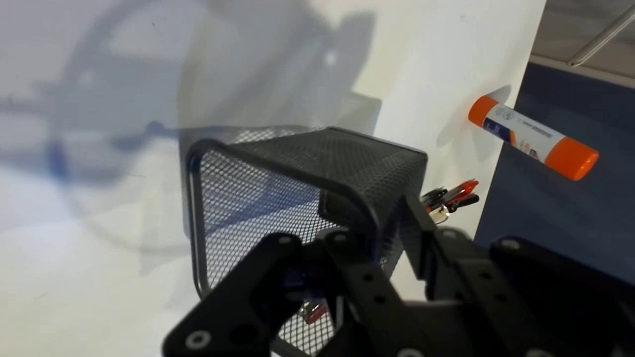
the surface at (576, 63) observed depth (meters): 0.798
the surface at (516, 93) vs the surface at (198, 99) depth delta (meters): 0.190
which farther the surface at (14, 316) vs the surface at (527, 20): surface at (527, 20)
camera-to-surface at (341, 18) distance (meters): 0.194
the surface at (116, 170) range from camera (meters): 0.173
